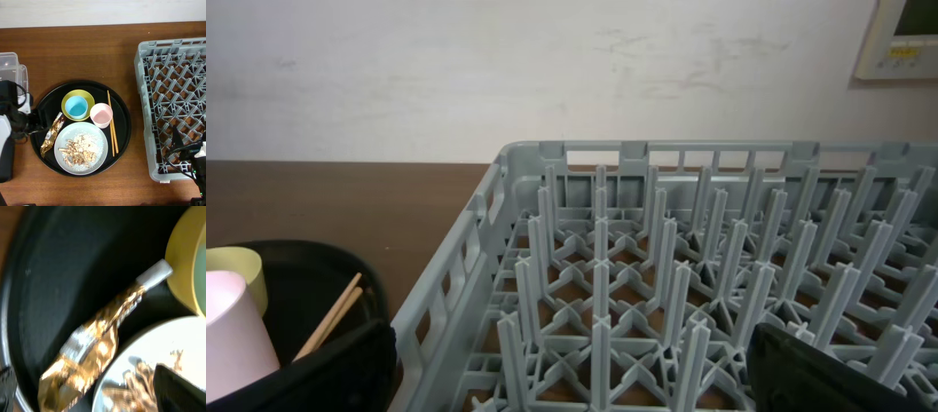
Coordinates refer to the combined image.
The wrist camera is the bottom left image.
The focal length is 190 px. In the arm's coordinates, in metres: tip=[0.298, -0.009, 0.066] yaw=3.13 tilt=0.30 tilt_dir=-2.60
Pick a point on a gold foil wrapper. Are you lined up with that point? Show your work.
Gold foil wrapper: at (100, 346)
Where the gripper would land: (64, 324)
Gap right in the image ≈ 0.025 m
Gap up in the image ≈ -0.012 m
Image right, in the arm's axes = (cos(yaw), sin(yaw)) = (cos(3.13), sin(3.13)) = (-1.000, 0.012)
Image up, in the arm's axes = (-sin(yaw), cos(yaw)) = (-0.012, -1.000)
Move = gap right × image right + gap up × image up = 0.025 × (-1.000, 0.012) + (-0.012) × (-0.012, -1.000) = (-0.025, 0.012) m
Goal = tip + move = (0.298, -0.009) + (-0.025, 0.012) = (0.273, 0.003) m
Length of the move = √((-0.025)² + 0.012²) = 0.028 m
Lined up (within 0.02 m)? 0.028 ≥ 0.02, so no
